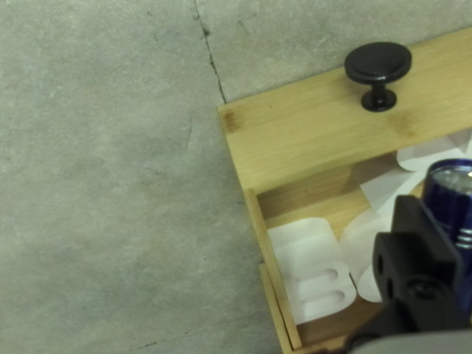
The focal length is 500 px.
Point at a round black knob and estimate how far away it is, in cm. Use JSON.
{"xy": [380, 61], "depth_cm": 22.8}
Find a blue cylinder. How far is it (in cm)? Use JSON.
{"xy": [470, 187], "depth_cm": 15.1}
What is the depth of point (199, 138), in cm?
29.0
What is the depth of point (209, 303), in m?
0.420
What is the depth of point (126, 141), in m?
0.280
